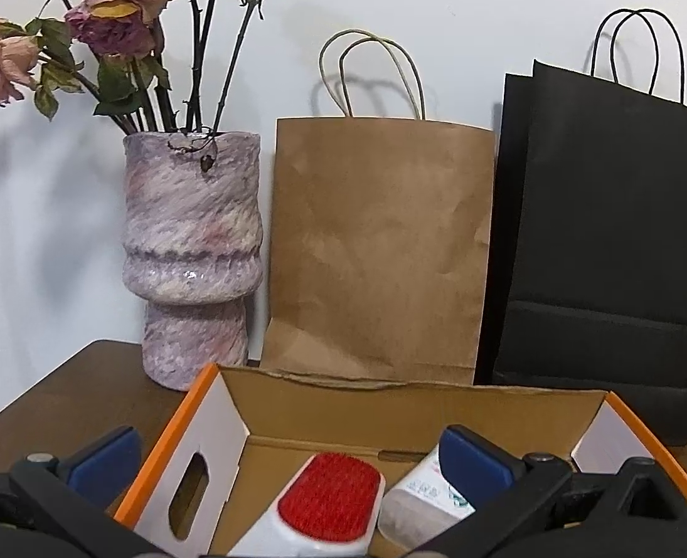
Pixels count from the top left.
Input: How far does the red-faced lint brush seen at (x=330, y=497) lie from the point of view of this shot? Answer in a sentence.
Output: Looking through the camera, the red-faced lint brush seen at (x=330, y=497) is about 23.3 cm away.
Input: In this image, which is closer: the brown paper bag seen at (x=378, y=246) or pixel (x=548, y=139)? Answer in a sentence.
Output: Between the brown paper bag seen at (x=378, y=246) and pixel (x=548, y=139), the one that comes first in depth is pixel (x=548, y=139).
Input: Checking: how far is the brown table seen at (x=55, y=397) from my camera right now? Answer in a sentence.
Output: The distance between the lens and the brown table seen at (x=55, y=397) is 37.4 cm.
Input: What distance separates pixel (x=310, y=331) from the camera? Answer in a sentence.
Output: Seen from the camera, pixel (x=310, y=331) lies at a depth of 44.6 cm.
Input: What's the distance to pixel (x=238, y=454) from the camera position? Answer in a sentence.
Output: From the viewpoint of this photo, pixel (x=238, y=454) is 32.1 cm away.
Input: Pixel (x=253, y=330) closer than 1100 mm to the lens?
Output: Yep.
